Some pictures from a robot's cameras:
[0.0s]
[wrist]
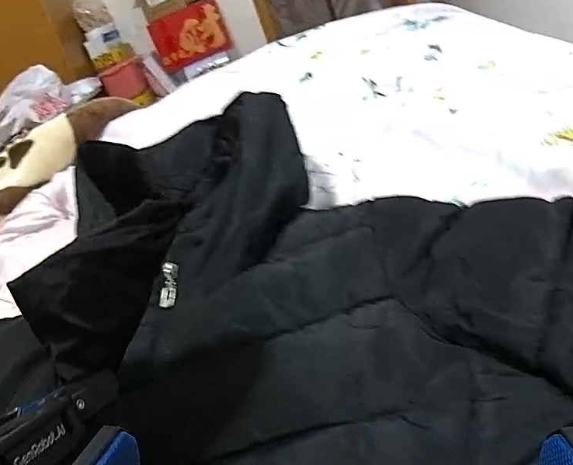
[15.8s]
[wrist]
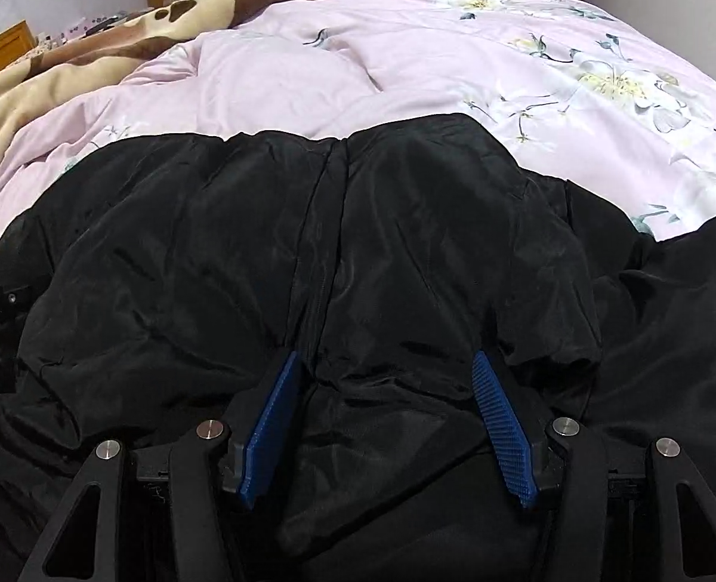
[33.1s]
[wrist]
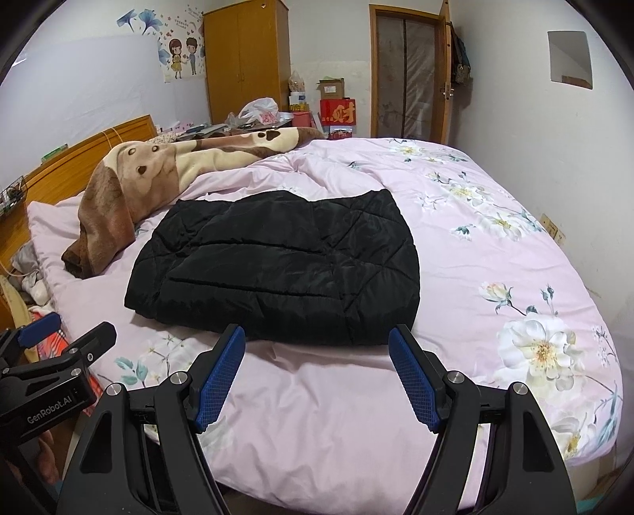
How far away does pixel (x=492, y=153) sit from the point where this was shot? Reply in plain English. The depth is 1.524 meters.
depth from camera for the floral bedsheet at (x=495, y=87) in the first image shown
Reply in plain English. I'd say 0.486 meters.
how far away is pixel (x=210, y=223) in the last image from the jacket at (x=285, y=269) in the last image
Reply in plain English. Roughly 0.185 meters.
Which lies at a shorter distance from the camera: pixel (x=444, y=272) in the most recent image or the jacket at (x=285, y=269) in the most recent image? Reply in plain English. The jacket at (x=285, y=269) in the most recent image sits closer.
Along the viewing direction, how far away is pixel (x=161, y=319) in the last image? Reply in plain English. Roughly 0.347 meters.
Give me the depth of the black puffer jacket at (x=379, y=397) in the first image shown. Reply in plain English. 0.231 meters, roughly.
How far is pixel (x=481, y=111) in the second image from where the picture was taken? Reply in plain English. That's 0.268 meters.
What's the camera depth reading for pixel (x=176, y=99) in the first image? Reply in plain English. Somewhere near 1.092 meters.
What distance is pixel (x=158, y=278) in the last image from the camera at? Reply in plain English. Close to 0.365 meters.
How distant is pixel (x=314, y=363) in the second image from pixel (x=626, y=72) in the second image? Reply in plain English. Just about 0.437 meters.
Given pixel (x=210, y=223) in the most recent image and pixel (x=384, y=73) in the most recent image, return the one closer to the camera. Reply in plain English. Pixel (x=210, y=223) in the most recent image is nearer.
